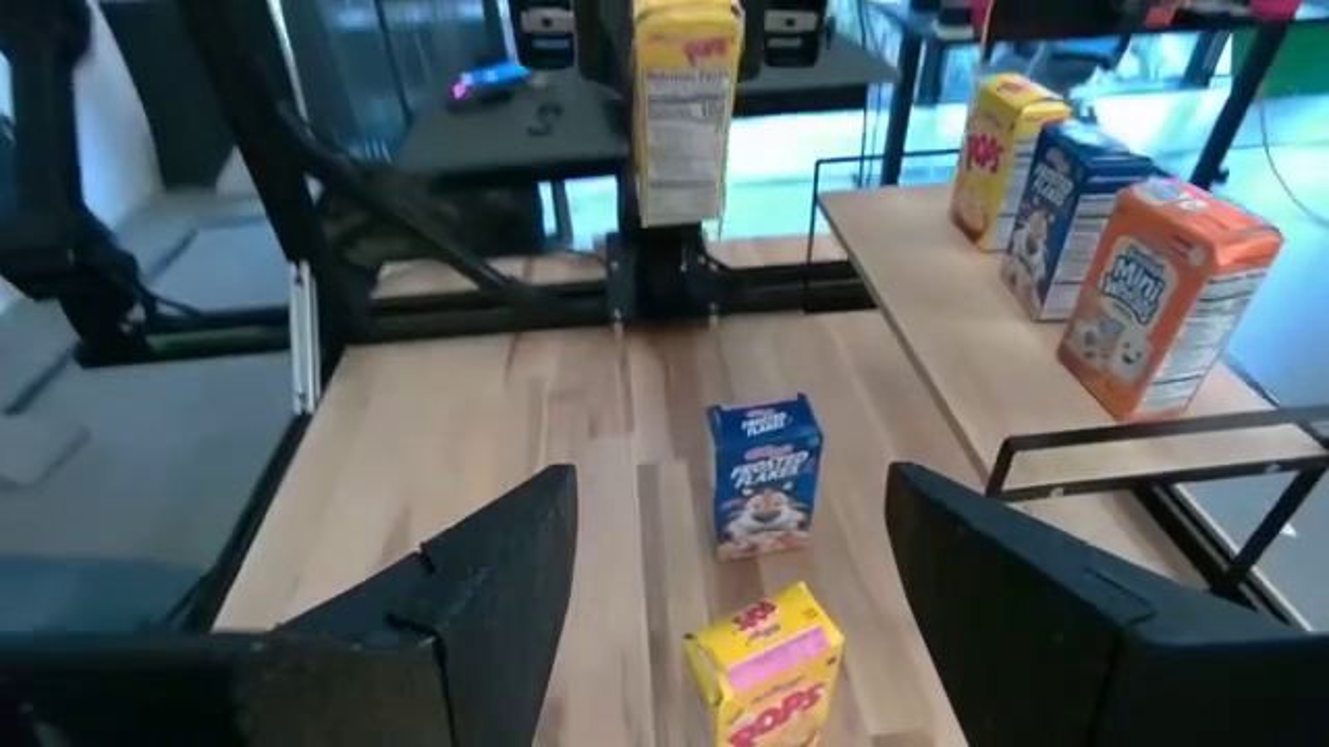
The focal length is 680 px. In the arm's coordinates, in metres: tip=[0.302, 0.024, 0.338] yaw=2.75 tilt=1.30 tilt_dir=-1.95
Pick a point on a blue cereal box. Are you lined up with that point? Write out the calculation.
Blue cereal box: at (769, 434)
Going straight down, the gripper lands: below the image
Gap right in the image ≈ 0.039 m
Gap up in the image ≈ 0.262 m
Image right, in the arm's axes = (cos(yaw), sin(yaw)) = (cos(2.75), sin(2.75)) = (-0.924, 0.382)
Image up, in the arm's axes = (-sin(yaw), cos(yaw)) = (-0.382, -0.924)
Move = gap right × image right + gap up × image up = 0.039 × (-0.924, 0.382) + 0.262 × (-0.382, -0.924) = (-0.136, -0.227) m
Goal = tip + move = (0.302, 0.024) + (-0.136, -0.227) = (0.166, -0.203) m
Distance to move = √((-0.136)² + (-0.227)²) = 0.265 m
Lined up (within 0.02 m)? 0.265 ≥ 0.02, so no
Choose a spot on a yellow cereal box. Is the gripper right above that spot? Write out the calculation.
Yellow cereal box: at (763, 656)
Going straight down, the gripper lands: below the image
Gap right in the image ≈ 0.021 m
Gap up in the image ≈ 0.105 m
Image right, in the arm's axes = (cos(yaw), sin(yaw)) = (cos(2.75), sin(2.75)) = (-0.924, 0.382)
Image up, in the arm's axes = (-sin(yaw), cos(yaw)) = (-0.382, -0.924)
Move = gap right × image right + gap up × image up = 0.021 × (-0.924, 0.382) + 0.105 × (-0.382, -0.924) = (-0.060, -0.089) m
Goal = tip + move = (0.302, 0.024) + (-0.060, -0.089) = (0.242, -0.065) m
Distance to move = √((-0.060)² + (-0.089)²) = 0.107 m
Lined up (within 0.02 m)? 0.107 ≥ 0.02, so no
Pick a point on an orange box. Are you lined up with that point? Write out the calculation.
Orange box: at (1188, 250)
Going straight down, the gripper lands: below the image
Gap right in the image ≈ 0.251 m
Gap up in the image ≈ 0.243 m
Image right, in the arm's axes = (cos(yaw), sin(yaw)) = (cos(2.75), sin(2.75)) = (-0.924, 0.382)
Image up, in the arm's axes = (-sin(yaw), cos(yaw)) = (-0.382, -0.924)
Move = gap right × image right + gap up × image up = 0.251 × (-0.924, 0.382) + 0.243 × (-0.382, -0.924) = (-0.325, -0.129) m
Goal = tip + move = (0.302, 0.024) + (-0.325, -0.129) = (-0.023, -0.105) m
Distance to move = √((-0.325)² + (-0.129)²) = 0.350 m
Lined up (within 0.02 m)? 0.350 ≥ 0.02, so no
